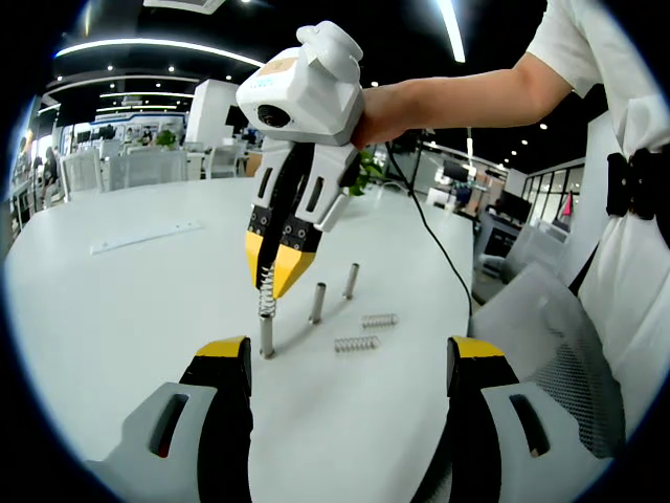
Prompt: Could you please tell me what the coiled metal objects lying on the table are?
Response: They are metal springs.

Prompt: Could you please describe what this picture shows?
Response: A person uses a white hand-held gripper with yellow tips to hold a spring at the top of an upright metal pin on a white table in an office, with two more pins and two loose springs nearby.

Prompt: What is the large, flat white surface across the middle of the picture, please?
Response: A white table

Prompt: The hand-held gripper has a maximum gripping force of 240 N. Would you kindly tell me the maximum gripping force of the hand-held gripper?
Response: 240 N

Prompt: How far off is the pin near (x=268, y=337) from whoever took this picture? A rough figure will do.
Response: approx. 196 mm

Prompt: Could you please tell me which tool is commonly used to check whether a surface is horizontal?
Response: A spirit level

